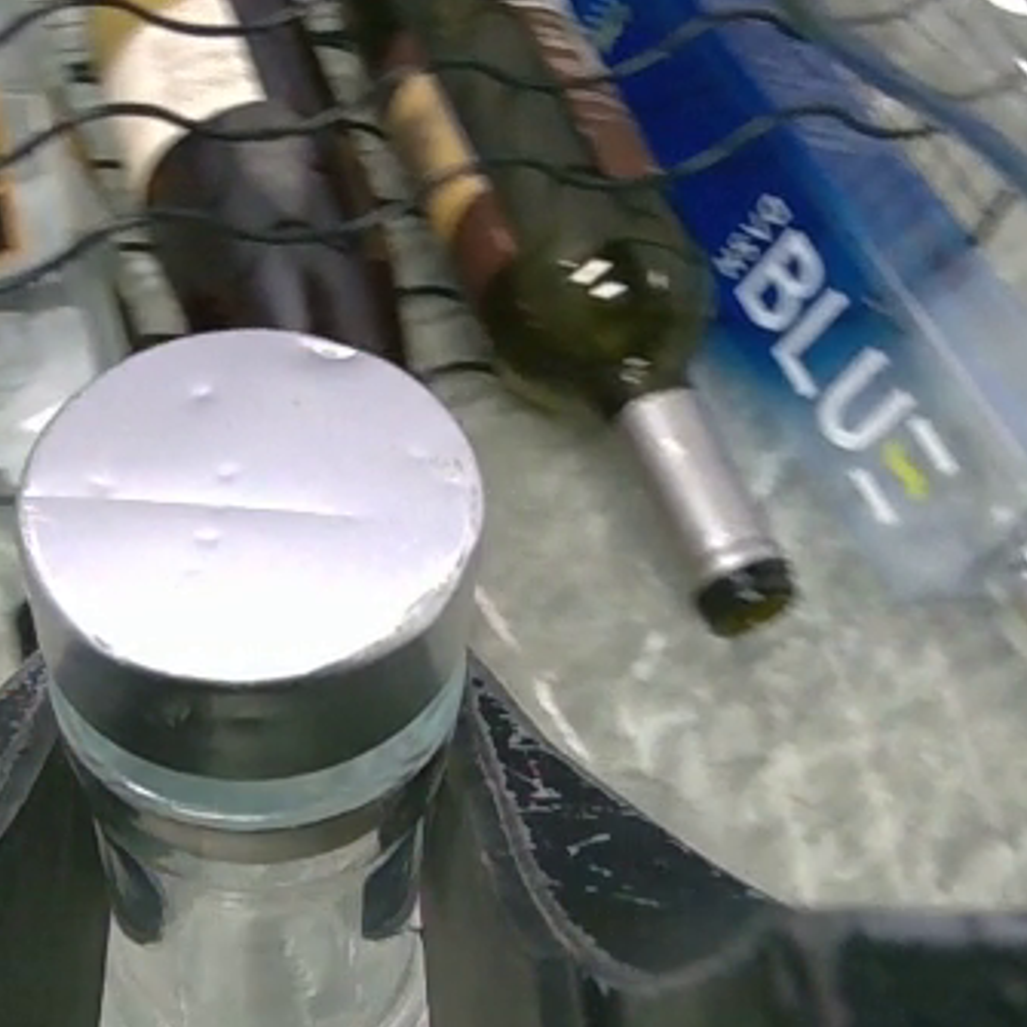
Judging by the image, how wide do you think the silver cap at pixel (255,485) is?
0.030 m.
